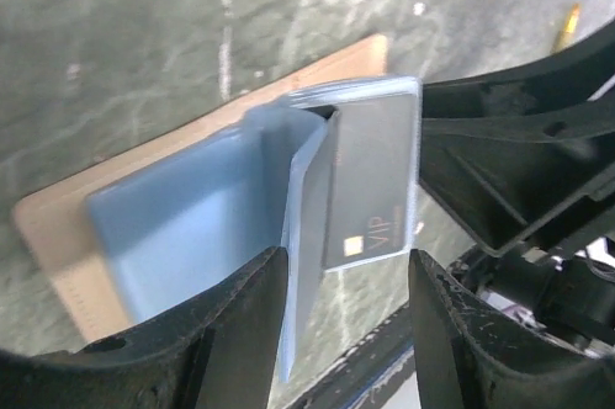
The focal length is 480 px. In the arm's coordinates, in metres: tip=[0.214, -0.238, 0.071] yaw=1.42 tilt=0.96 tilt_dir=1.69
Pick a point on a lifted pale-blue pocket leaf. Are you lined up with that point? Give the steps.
Lifted pale-blue pocket leaf: pixel (296, 210)
Going straight down, the gripper lands at: (304, 225)
Error right in the image ≈ -0.006 m
Error up in the image ≈ 0.012 m
Image right, in the arm's axes = (cos(yaw), sin(yaw)) = (cos(1.42), sin(1.42)) = (0.150, 0.989)
Image up, in the arm's axes = (-sin(yaw), cos(yaw)) = (-0.989, 0.150)
Move = error right × image right + error up × image up = -0.006 × (0.150, 0.989) + 0.012 × (-0.989, 0.150) = (-0.013, -0.004) m
Target = tip + move = (0.214, -0.238) + (-0.013, -0.004) = (0.201, -0.242) m
Distance to move = √((-0.013)² + (-0.004)²) = 0.014 m
Lined up (within 0.02 m)? 0.014 < 0.02, so yes
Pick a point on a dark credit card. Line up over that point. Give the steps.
Dark credit card: pixel (370, 178)
Going straight down, the gripper lands at: (304, 225)
Error right in the image ≈ 0.046 m
Error up in the image ≈ -0.008 m, ignoring height (the point only appears above the landing spot because of the viewpoint)
Image right, in the arm's axes = (cos(yaw), sin(yaw)) = (cos(1.42), sin(1.42)) = (0.150, 0.989)
Image up, in the arm's axes = (-sin(yaw), cos(yaw)) = (-0.989, 0.150)
Move = error right × image right + error up × image up = 0.046 × (0.150, 0.989) + (-0.008) × (-0.989, 0.150) = (0.015, 0.044) m
Target = tip + move = (0.214, -0.238) + (0.015, 0.044) = (0.229, -0.194) m
Distance to move = √(0.015² + 0.044²) = 0.046 m
Already lined up (within 0.02 m)? 0.046 ≥ 0.02, so no
